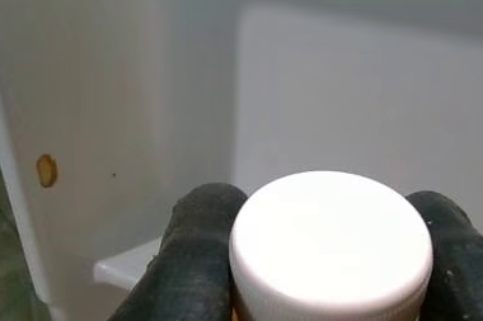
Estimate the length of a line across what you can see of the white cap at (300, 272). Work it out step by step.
True span ≈ 2.6 cm
Endpoints: (229, 253), (419, 304)
Apparent span = √((419 - 229)² + (304 - 253)²) = 197 px
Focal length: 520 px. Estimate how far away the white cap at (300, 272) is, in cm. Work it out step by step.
Distance from the camera = focal length · true span / apparent span = 520 · 2.6 / 197 = 6.9 cm
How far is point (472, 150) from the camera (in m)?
0.184
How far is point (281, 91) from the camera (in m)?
0.208
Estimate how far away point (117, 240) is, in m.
0.230
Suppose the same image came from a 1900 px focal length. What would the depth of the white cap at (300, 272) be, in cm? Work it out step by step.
Distance from the camera = focal length · true span / apparent span = 1900 · 2.6 / 197 = 25.1 cm
